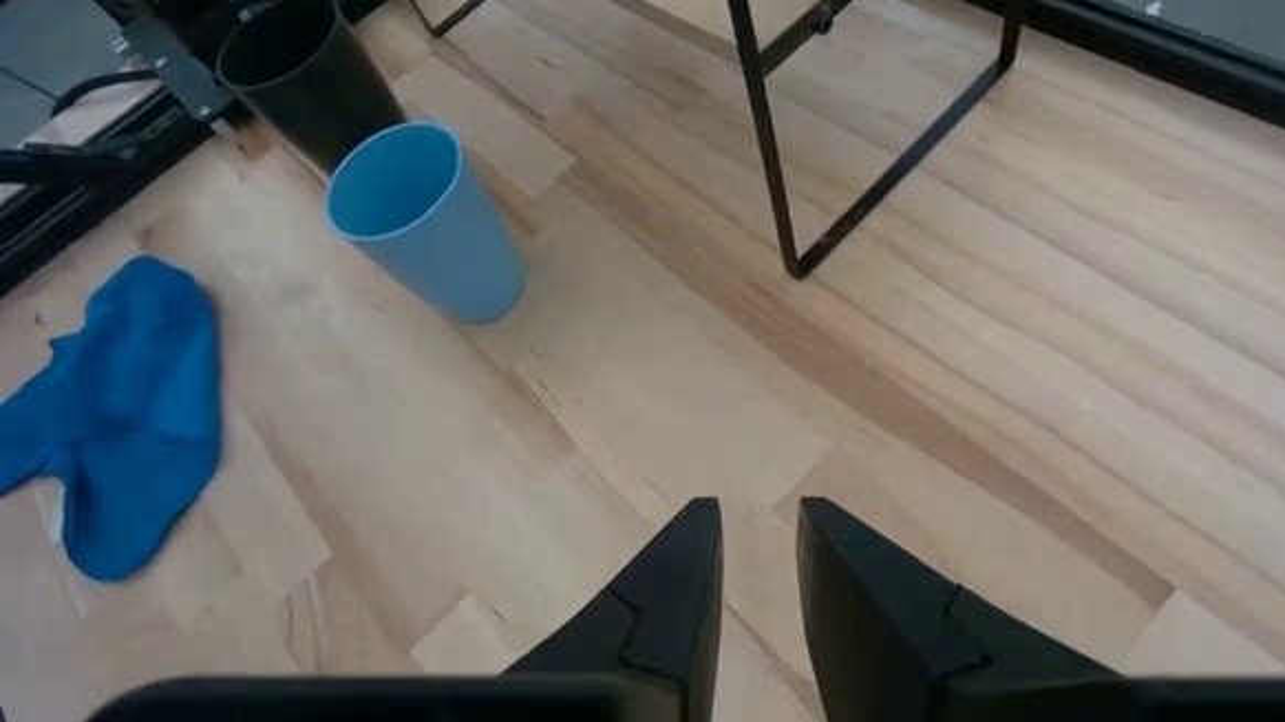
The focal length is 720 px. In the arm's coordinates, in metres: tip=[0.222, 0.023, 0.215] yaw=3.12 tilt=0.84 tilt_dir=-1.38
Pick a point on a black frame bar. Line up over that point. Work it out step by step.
Black frame bar: at (762, 62)
Going straight down, the gripper lands at: (853, 673)
Gap right in the picture ≈ -0.009 m
Gap up in the picture ≈ 0.217 m
Picture right, in the arm's axes = (cos(yaw), sin(yaw)) = (cos(3.12), sin(3.12)) = (-1.000, 0.022)
Picture up, in the arm's axes = (-sin(yaw), cos(yaw)) = (-0.022, -1.000)
Move = gap right · picture right + gap up · picture up = -0.009 · (-1.000, 0.022) + 0.217 · (-0.022, -1.000) = (0.004, -0.217) m
Target = tip + move = (0.222, 0.023) + (0.004, -0.217) = (0.226, -0.194) m
Distance to move = √(0.004² + (-0.217)²) = 0.217 m
Lined up to begin with (within 0.02 m)? 0.217 ≥ 0.02, so no
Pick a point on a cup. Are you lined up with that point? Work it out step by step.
Cup: at (332, 113)
Going straight down, the gripper lands at: (853, 673)
Gap right in the picture ≈ -0.266 m
Gap up in the picture ≈ 0.303 m
Picture right, in the arm's axes = (cos(yaw), sin(yaw)) = (cos(3.12), sin(3.12)) = (-1.000, 0.022)
Picture up, in the arm's axes = (-sin(yaw), cos(yaw)) = (-0.022, -1.000)
Move = gap right · picture right + gap up · picture up = -0.266 · (-1.000, 0.022) + 0.303 · (-0.022, -1.000) = (0.259, -0.309) m
Target = tip + move = (0.222, 0.023) + (0.259, -0.309) = (0.481, -0.286) m
Distance to move = √(0.259² + (-0.309)²) = 0.403 m
Lined up (within 0.02 m)? 0.403 ≥ 0.02, so no
